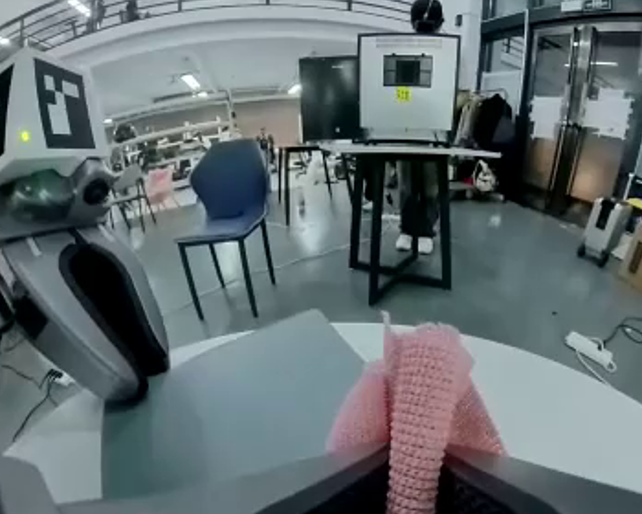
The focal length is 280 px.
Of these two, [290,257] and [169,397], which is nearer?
[169,397]

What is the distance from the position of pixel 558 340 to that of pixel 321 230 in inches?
82.53

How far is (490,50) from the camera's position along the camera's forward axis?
3.376 meters

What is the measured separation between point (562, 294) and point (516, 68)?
3698mm

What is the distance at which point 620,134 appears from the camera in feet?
5.779

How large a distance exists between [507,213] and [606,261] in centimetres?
149.6

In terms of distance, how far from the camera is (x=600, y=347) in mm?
791

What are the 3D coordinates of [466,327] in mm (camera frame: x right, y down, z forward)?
(692, 337, 1165)

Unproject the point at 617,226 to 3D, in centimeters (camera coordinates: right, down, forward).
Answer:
(230.7, -35.7, 139.9)

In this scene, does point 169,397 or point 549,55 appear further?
point 549,55

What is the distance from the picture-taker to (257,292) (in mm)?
1704

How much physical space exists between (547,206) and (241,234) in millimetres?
3737

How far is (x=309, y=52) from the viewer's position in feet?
14.406

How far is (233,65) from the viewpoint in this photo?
4689 mm

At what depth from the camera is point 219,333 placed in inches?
54.76

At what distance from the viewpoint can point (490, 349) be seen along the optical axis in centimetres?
16.0

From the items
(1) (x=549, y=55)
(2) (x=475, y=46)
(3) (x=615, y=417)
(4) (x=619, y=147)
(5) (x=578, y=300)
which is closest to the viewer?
(3) (x=615, y=417)

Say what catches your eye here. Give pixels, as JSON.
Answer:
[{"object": "pink cloth", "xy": [413, 413]}]
